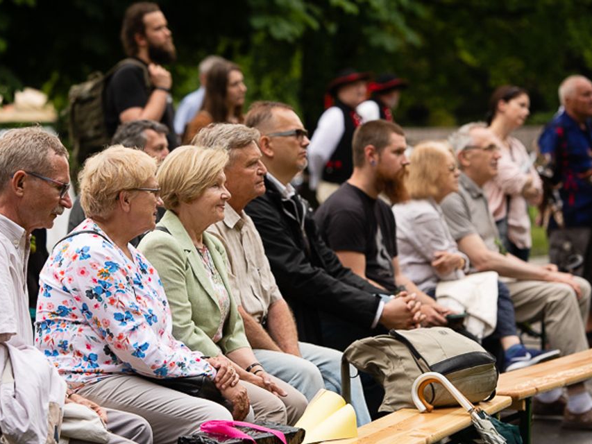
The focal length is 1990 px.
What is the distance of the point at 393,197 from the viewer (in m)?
12.1

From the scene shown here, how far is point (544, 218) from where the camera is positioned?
17.5m

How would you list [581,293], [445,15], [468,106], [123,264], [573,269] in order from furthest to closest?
[468,106] > [445,15] > [573,269] > [581,293] > [123,264]

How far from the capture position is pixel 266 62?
28542 millimetres

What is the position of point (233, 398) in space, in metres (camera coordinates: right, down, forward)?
(-0.24, 0.69, 7.72)

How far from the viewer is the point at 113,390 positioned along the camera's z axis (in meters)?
7.36

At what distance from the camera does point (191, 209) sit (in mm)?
8582

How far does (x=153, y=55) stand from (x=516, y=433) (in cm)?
576

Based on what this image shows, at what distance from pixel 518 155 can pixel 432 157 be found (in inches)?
136

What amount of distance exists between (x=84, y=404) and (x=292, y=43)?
1881cm

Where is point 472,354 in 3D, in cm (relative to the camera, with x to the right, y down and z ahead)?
(76, 57, 855)

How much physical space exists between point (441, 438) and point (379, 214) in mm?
4475

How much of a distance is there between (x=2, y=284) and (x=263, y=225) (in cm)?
428

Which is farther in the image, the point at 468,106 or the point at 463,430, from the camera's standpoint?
the point at 468,106

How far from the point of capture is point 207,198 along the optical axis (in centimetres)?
855

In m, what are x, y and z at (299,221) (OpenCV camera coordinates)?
(0.02, 0.00, 10.70)

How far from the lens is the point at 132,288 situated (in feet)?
24.0

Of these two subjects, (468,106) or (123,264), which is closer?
(123,264)

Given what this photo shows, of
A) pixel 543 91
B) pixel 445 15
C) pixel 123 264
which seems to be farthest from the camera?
pixel 543 91

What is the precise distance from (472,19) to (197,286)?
2769 centimetres

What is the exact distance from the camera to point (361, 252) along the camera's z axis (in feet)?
38.3

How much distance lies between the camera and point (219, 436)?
6758 mm

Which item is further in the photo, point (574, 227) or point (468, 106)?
point (468, 106)
